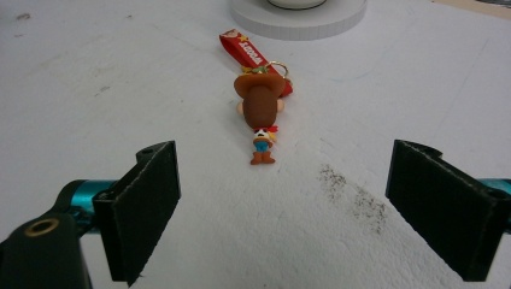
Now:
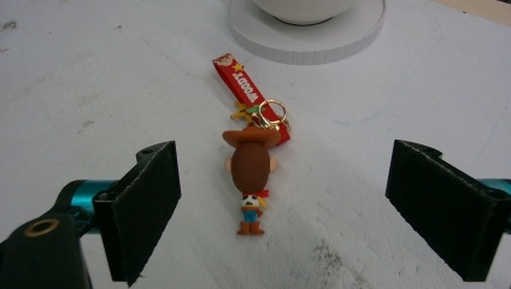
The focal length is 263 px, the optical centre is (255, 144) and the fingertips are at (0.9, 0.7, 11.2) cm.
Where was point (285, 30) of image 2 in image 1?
[281, 13]
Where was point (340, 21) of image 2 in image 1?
[329, 5]
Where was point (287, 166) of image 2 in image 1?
[291, 113]
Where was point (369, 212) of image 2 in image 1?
[366, 143]
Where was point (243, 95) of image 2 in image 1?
[249, 59]
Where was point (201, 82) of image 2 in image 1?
[209, 54]
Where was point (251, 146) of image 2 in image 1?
[260, 89]
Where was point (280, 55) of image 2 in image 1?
[278, 32]
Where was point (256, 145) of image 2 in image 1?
[265, 88]
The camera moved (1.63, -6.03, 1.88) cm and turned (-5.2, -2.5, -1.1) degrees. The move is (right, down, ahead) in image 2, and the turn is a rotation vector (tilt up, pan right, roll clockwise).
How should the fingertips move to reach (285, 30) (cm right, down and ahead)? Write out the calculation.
Same point in image 1: (281, 13)
Lens distortion: small
Corrected for the turn = (281, 13) rotated by (5.2, 2.5, 1.1) degrees = (297, -18)
Parallax in y = -18 - 30 = -48 px
Pixels from centre = -18 - 144 = -162 px
Depth = (focal length * move down - pixels from centre * move ahead) / parallax = (263 * (-6.03) - (-162) * 1.88) / (-48) = (-1585.89 - (-304.56)) / (-48) = -1281.33 / (-48) = 26.7 cm
Right of the camera = (x - centre x) * depth / focal length = (285 - 255) * 26.7 / 263 = 3.0 cm
Down from the camera = (y - centre y) * depth / focal length = (30 - 144) * 26.7 / 263 = -11.6 cm
Offset = (right, down, depth) - fingertips = (3.0, -11.6, 26.7) - (0.9, 0.7, 11.2) = (2.1, -12.3, 15.5) cm
Is that point where the fingertips would close? no
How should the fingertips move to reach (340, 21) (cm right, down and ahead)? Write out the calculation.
Same point in image 1: (329, 5)
Lens distortion: small
Corrected for the turn = (329, 5) rotated by (5.2, 2.5, 1.1) degrees = (349, -28)
Parallax in y = -28 - 21 = -49 px
Pixels from centre = -28 - 144 = -172 px
Depth = (focal length * move down - pixels from centre * move ahead) / parallax = (263 * (-6.03) - (-172) * 1.88) / (-49) = (-1585.89 - (-323.36)) / (-49) = -1262.53 / (-49) = 25.8 cm
Right of the camera: about 8.5 cm
Down from the camera: about -12.2 cm
Offset = (right, down, depth) - fingertips = (8.5, -12.2, 25.8) - (0.9, 0.7, 11.2) = (7.6, -12.9, 14.6) cm
Is that point where the fingertips would close? no
